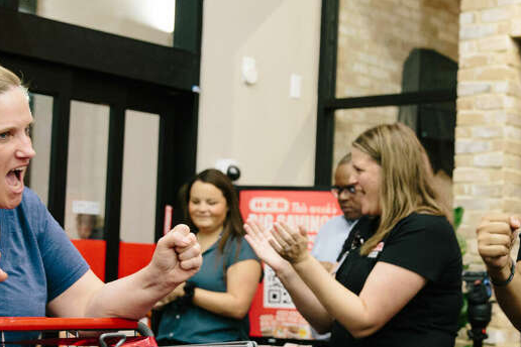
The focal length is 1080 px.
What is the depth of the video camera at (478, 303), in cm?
418.0
